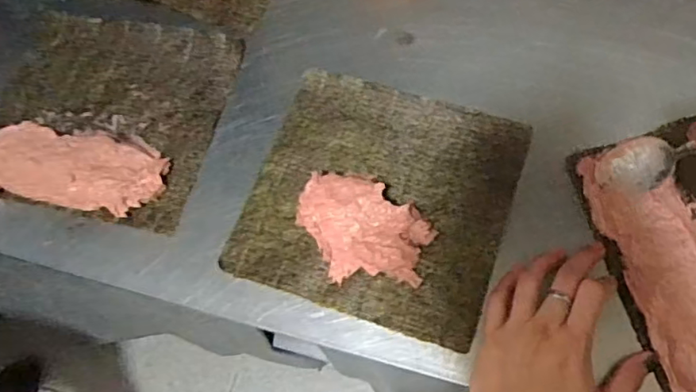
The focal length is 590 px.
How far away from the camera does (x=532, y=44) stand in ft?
1.651

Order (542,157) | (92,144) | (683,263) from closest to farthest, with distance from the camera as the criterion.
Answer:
(683,263)
(542,157)
(92,144)

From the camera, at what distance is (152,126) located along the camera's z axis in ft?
1.715

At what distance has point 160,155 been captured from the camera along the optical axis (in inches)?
19.91

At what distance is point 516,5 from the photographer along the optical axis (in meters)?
0.518

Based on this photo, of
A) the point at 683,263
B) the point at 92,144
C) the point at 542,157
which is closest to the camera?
the point at 683,263

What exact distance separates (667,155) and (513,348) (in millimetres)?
170

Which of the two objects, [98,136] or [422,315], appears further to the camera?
[98,136]

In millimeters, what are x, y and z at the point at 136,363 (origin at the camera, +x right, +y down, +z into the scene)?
(-416, 331, 1246)

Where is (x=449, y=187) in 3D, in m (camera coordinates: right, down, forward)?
(0.081, -0.007, 0.461)

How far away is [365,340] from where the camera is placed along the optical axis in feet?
1.420

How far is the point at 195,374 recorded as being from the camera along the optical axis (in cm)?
123.9

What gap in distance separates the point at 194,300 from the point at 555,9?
395 millimetres

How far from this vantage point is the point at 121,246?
1.579 ft

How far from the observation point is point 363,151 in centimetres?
48.3

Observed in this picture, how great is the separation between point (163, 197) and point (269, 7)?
201 mm

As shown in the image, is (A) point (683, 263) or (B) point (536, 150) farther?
(B) point (536, 150)

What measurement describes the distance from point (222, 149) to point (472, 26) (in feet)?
0.803

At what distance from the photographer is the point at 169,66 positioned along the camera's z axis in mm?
538

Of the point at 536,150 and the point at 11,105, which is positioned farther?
the point at 11,105

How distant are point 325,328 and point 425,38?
0.862 feet

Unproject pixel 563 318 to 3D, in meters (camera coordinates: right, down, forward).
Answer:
(0.144, 0.082, 0.382)

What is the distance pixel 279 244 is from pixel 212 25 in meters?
0.221
